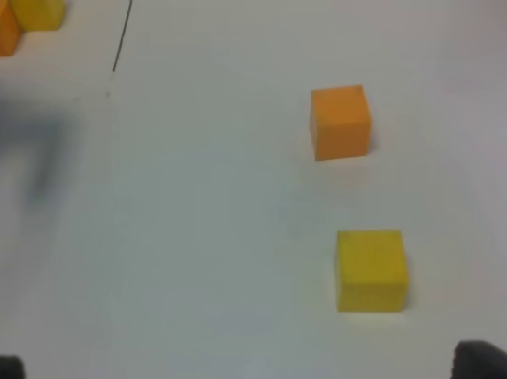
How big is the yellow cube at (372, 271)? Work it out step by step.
Actual span ≈ 4.9 cm
Edges: (372, 231), (372, 311)
Apparent span = 311 − 231 = 80 px
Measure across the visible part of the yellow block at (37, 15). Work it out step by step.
Actual span ≈ 4.4 cm
Edges: (16, 15), (64, 15)
Apparent span = 64 − 16 = 48 px
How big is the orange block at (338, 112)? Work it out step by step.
Actual span ≈ 5.1 cm
Edges: (336, 88), (344, 157)
Apparent span = √((344 − 336)² + (157 − 88)²) = 69 px
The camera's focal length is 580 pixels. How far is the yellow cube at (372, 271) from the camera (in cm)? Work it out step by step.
Distance from the camera = focal length × actual span ÷ apparent span = 580 × 4.9 ÷ 80 = 35.5 cm
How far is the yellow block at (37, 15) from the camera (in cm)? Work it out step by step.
Distance from the camera = focal length × actual span ÷ apparent span = 580 × 4.4 ÷ 48 = 53.2 cm
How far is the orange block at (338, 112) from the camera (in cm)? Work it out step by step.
Distance from the camera = focal length × actual span ÷ apparent span = 580 × 5.1 ÷ 69 = 42.9 cm
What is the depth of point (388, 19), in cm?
55.3
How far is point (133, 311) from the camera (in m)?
0.375
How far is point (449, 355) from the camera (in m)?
0.343
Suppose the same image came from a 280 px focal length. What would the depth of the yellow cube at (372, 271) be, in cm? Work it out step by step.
Distance from the camera = focal length × actual span ÷ apparent span = 280 × 4.9 ÷ 80 = 17.1 cm
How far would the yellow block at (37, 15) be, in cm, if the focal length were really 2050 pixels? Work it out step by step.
Distance from the camera = focal length × actual span ÷ apparent span = 2050 × 4.4 ÷ 48 = 187.9 cm
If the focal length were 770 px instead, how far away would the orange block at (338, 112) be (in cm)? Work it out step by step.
Distance from the camera = focal length × actual span ÷ apparent span = 770 × 5.1 ÷ 69 = 56.9 cm
